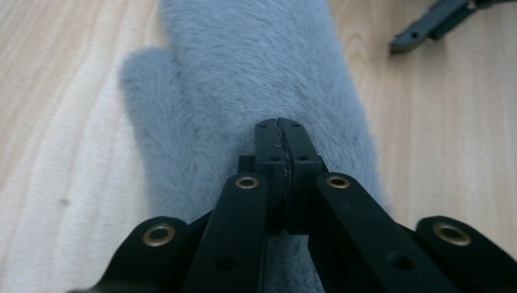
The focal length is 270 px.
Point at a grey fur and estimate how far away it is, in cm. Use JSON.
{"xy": [250, 68], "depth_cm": 13.1}
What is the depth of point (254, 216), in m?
0.063
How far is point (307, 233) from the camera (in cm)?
8.6
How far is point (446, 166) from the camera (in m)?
0.139
